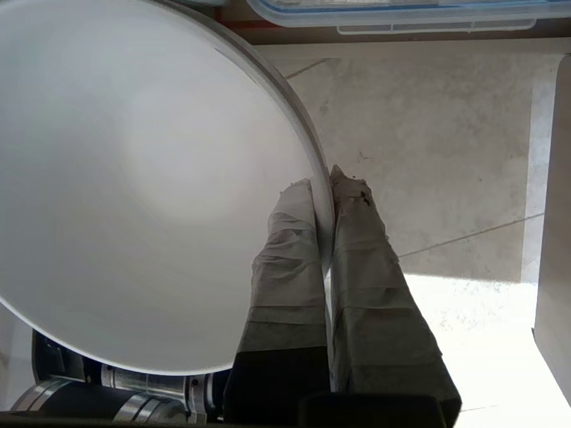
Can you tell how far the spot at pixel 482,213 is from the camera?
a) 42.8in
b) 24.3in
b
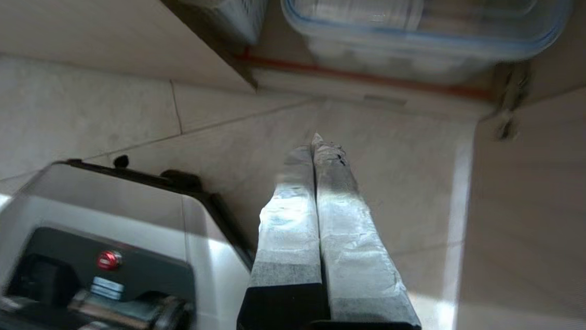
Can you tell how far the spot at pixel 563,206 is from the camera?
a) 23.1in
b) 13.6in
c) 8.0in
b
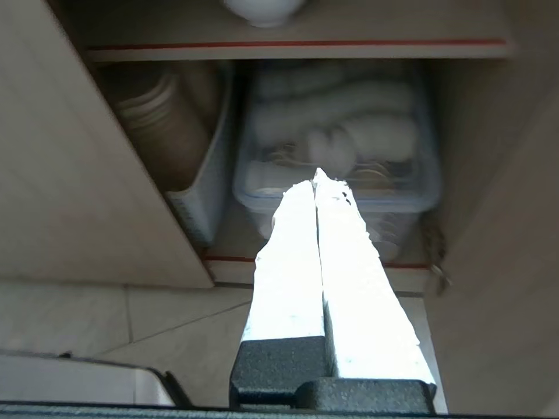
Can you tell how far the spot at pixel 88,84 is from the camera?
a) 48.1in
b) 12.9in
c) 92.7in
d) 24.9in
b
